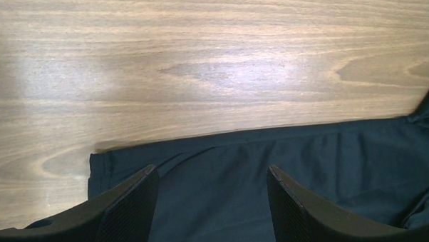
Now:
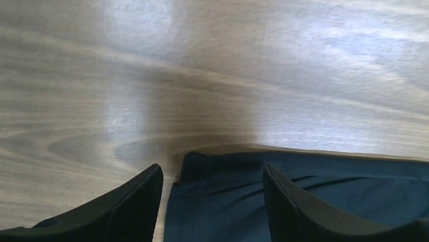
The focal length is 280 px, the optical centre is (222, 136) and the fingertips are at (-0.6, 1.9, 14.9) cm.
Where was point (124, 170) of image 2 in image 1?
[52, 178]
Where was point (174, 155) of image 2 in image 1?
[86, 159]
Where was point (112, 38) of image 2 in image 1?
[28, 92]
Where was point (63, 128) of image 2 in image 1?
[1, 157]
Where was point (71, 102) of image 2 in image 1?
[5, 137]
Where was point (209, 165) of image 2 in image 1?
[110, 161]
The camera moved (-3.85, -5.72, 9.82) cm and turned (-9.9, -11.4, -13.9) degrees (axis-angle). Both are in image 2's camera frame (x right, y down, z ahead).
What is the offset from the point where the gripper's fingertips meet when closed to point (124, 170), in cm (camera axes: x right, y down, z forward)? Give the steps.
In image 1: (52, 178)
Lens distortion: small
Corrected for the turn = (52, 178) rotated by (9.9, 11.4, 13.9) degrees = (121, 96)
Parallax in y = 96 - 170 = -74 px
Pixels from centre = 96 - 136 = -40 px
Depth = (focal length × move down - pixels from centre × move ahead) / parallax = (280 × (-5.72) - (-40) × 9.82) / (-74) = (-1601.6 - (-392.8)) / (-74) = -1208.8 / (-74) = 16.3 cm
Right of the camera = (x - centre x) × depth / focal length = (124 - 222) × 16.3 / 280 = -5.7 cm
Down from the camera = (y - centre y) × depth / focal length = (170 - 136) × 16.3 / 280 = 2.0 cm
Offset = (right, down, depth) - fingertips = (-5.7, 2.0, 16.3) - (-0.6, 1.9, 14.9) = (-5.1, 0.1, 1.4) cm
Between the fingers? no
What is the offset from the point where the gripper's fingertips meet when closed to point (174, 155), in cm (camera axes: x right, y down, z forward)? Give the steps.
In image 1: (86, 159)
Lens distortion: small
Corrected for the turn = (86, 159) rotated by (9.9, 11.4, 13.9) degrees = (152, 86)
Parallax in y = 86 - 155 = -69 px
Pixels from centre = 86 - 136 = -50 px
Depth = (focal length × move down - pixels from centre × move ahead) / parallax = (280 × (-5.72) - (-50) × 9.82) / (-69) = (-1601.6 - (-491)) / (-69) = -1110.6 / (-69) = 16.1 cm
Right of the camera = (x - centre x) × depth / focal length = (174 - 222) × 16.1 / 280 = -2.8 cm
Down from the camera = (y - centre y) × depth / focal length = (155 - 136) × 16.1 / 280 = 1.1 cm
Offset = (right, down, depth) - fingertips = (-2.8, 1.1, 16.1) - (-0.6, 1.9, 14.9) = (-2.2, -0.8, 1.2) cm
Between the fingers? maybe
